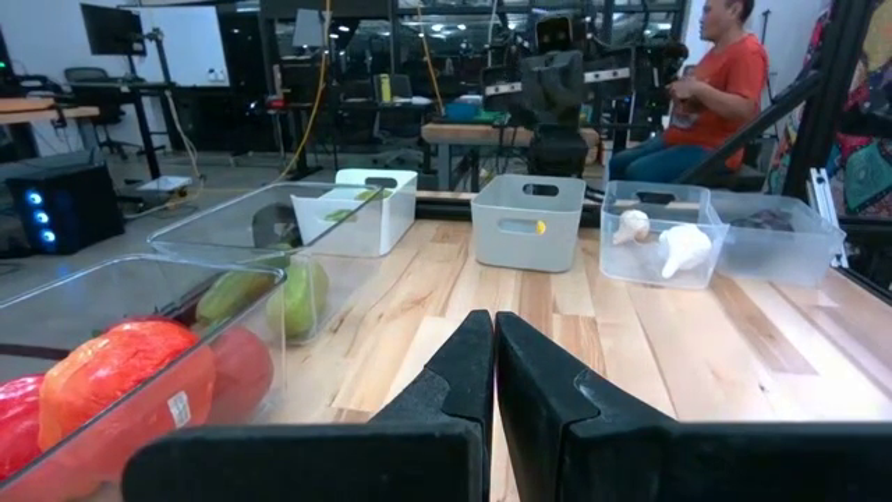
the garlic seen at <686, 244>_width:
5.1 cm
direct distance the grey bin seen at <540, 244>–the garlic seen at <686, 244>:
16.2 cm
